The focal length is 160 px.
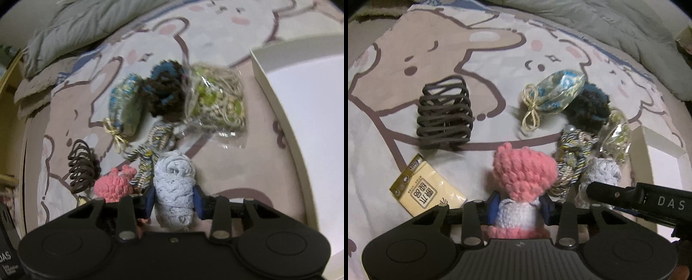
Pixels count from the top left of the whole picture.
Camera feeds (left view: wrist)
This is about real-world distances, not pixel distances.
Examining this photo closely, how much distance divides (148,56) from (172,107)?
18.7 centimetres

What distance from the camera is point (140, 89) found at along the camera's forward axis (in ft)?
0.683

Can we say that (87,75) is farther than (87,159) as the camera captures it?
Yes

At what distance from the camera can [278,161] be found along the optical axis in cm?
15.5

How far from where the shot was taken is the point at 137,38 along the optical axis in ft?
1.096

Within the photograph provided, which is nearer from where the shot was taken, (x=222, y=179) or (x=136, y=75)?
(x=222, y=179)

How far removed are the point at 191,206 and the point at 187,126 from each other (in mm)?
119

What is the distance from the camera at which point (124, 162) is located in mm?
249

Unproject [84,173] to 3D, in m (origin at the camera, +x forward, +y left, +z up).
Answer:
(0.240, 0.156, -0.040)

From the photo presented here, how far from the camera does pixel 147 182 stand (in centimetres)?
18.6

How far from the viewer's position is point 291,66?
165 millimetres

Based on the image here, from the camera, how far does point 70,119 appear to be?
1.274 ft

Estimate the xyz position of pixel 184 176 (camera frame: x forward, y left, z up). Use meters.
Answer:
(0.134, -0.008, -0.022)

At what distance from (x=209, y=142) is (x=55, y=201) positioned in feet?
1.345

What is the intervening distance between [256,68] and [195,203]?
0.564 feet

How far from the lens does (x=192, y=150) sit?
204mm

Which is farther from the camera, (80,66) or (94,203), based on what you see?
(80,66)
